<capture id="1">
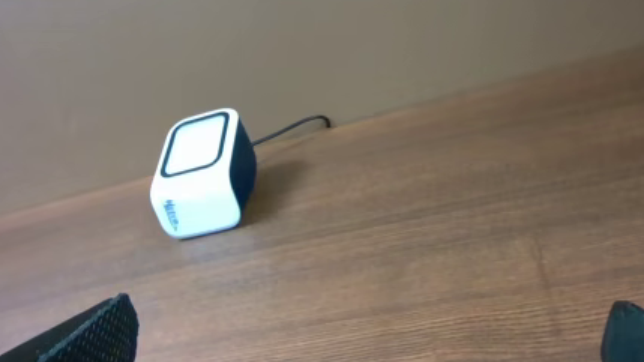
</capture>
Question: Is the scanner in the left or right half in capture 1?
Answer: left

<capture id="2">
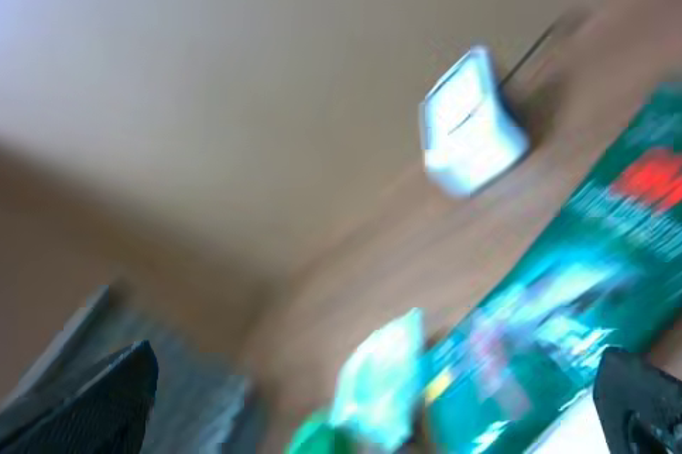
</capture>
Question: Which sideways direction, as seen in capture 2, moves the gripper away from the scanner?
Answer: left

